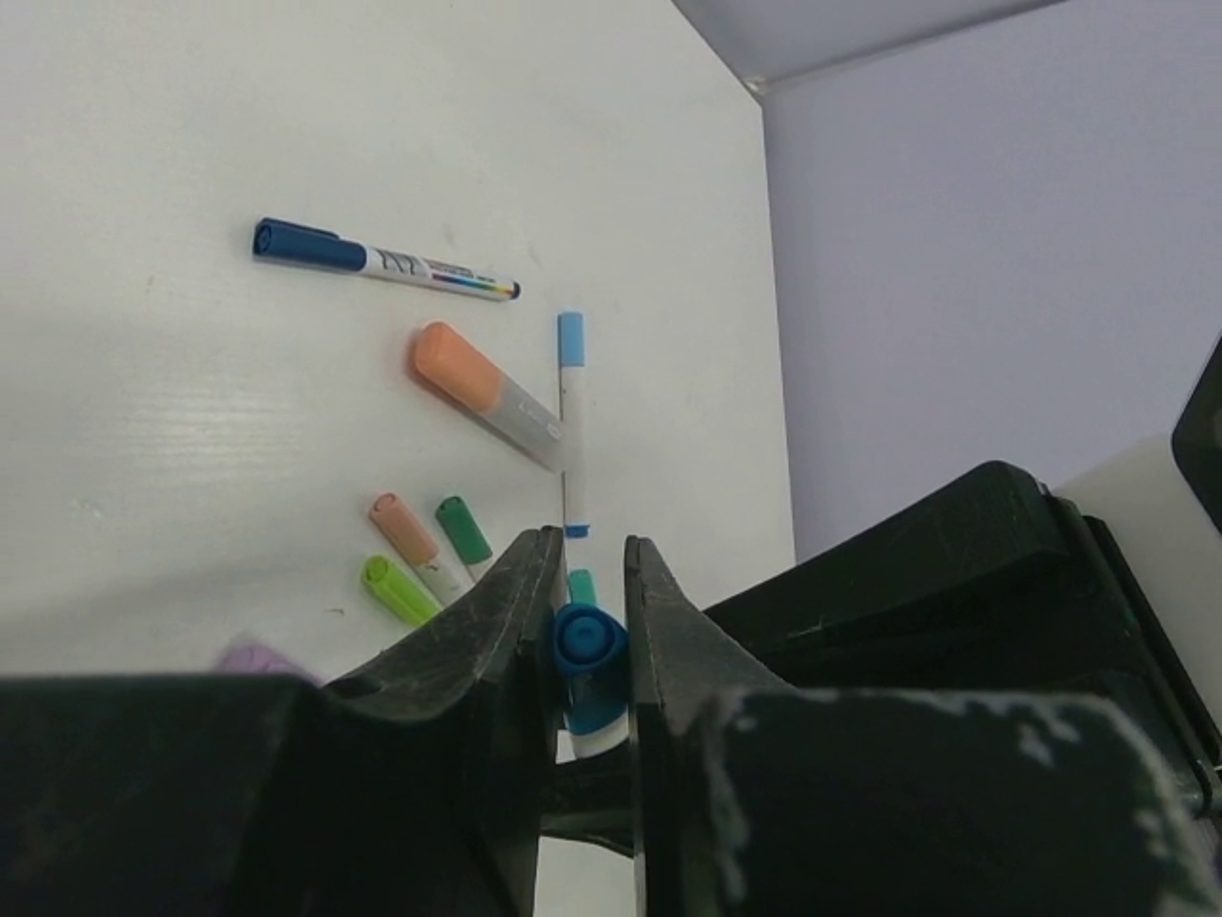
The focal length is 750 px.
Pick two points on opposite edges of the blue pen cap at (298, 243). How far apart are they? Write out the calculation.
Real size ≈ 4.0 cm
Edge pixels: (255, 236), (364, 254)
Size in the image = √((364 − 255)² + (254 − 236)²) = 110 px
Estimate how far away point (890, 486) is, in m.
0.79
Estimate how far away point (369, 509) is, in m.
0.28
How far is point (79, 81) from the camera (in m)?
0.20
